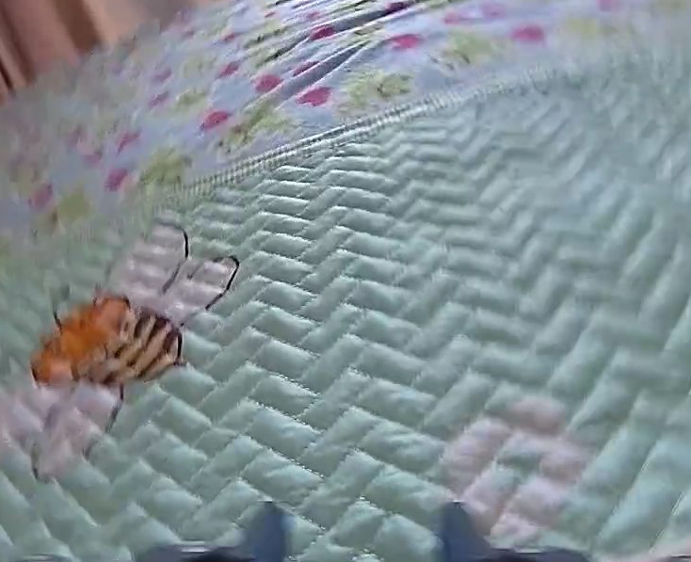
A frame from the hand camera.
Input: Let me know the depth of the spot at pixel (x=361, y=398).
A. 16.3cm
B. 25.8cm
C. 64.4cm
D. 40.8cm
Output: B.
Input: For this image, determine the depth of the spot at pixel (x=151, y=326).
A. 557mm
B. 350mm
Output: B.
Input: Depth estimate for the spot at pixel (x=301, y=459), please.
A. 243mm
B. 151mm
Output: A.
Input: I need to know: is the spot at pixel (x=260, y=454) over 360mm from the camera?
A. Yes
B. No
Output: B.
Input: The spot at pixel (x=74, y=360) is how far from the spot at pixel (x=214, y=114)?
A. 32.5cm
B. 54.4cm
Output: A.
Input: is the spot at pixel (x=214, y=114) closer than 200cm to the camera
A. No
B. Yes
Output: B.
